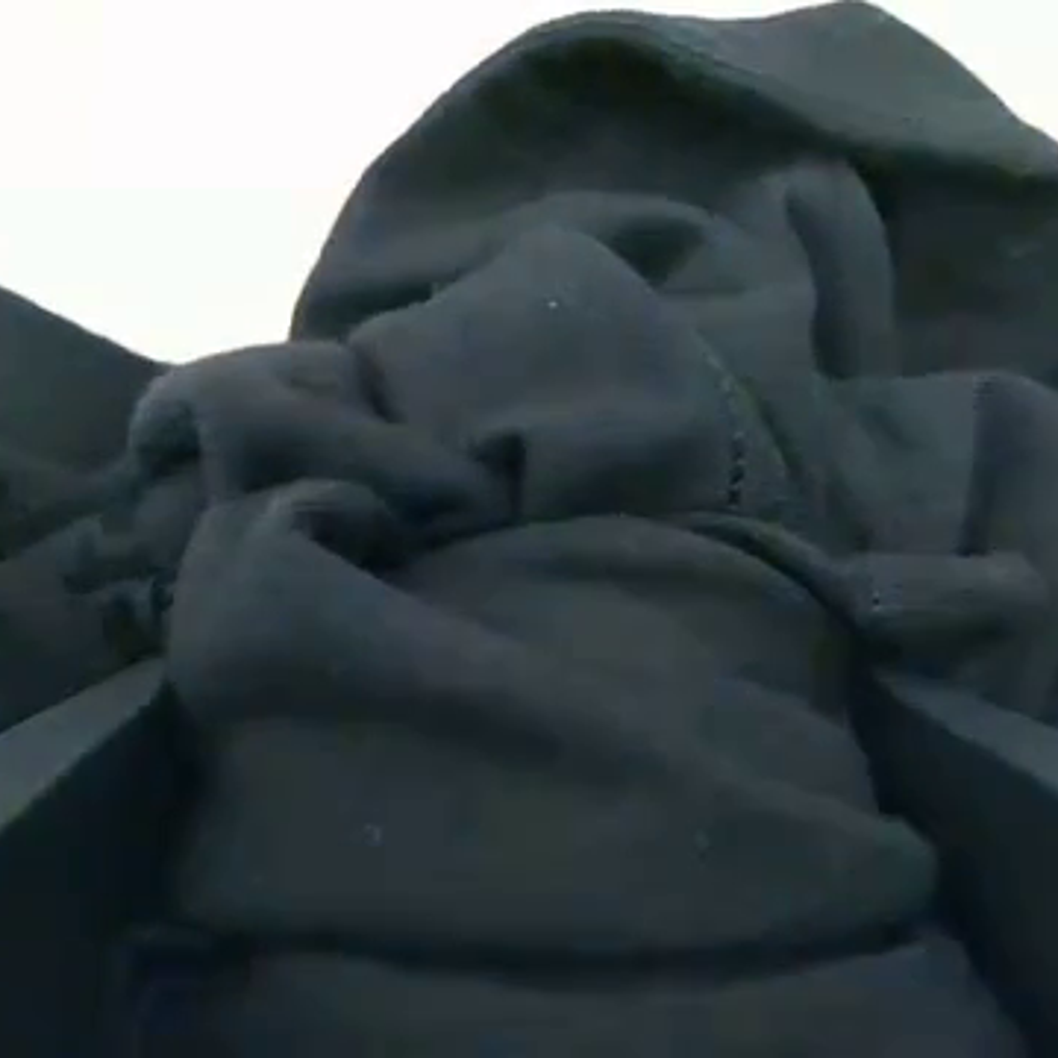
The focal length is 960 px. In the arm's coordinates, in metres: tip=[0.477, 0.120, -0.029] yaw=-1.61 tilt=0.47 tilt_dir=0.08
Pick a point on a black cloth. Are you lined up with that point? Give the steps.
Black cloth: pixel (703, 436)
Going straight down, the gripper lands at: (529, 697)
Offset right in the picture ~ 0.016 m
Offset up in the picture ~ 0.027 m
Picture right, in the arm's axes = (cos(yaw), sin(yaw)) = (cos(-1.61), sin(-1.61)) = (-0.039, -0.999)
Picture up, in the arm's axes = (-sin(yaw), cos(yaw)) = (0.999, -0.039)
Move = offset right * picture right + offset up * picture up = 0.016 * (-0.039, -0.999) + 0.027 * (0.999, -0.039) = (0.026, -0.017) m
Target = tip + move = (0.477, 0.120) + (0.026, -0.017) = (0.503, 0.103) m
Distance to move = sqrt(0.026**2 + (-0.017)**2) = 0.031 m
Lined up (within 0.02 m)? 0.031 >= 0.02, so no
